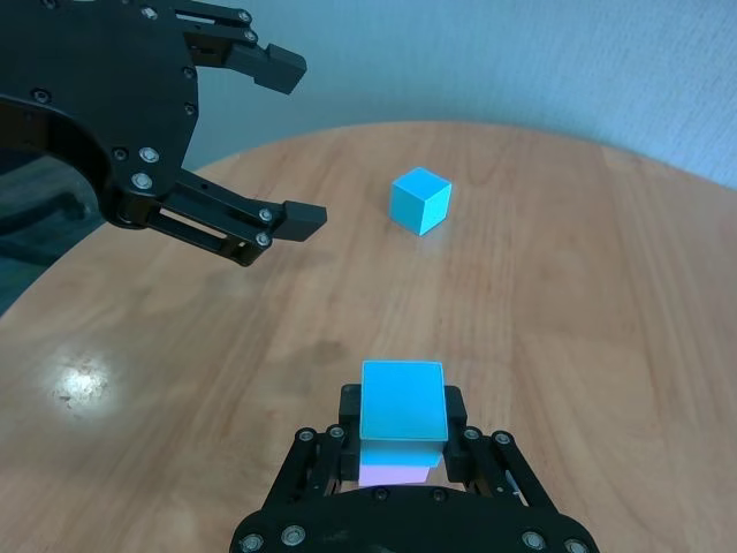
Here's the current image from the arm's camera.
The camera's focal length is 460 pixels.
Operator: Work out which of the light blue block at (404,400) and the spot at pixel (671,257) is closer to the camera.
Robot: the light blue block at (404,400)
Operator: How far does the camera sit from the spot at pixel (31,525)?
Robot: 7.3 inches
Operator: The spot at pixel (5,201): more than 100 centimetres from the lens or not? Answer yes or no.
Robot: yes
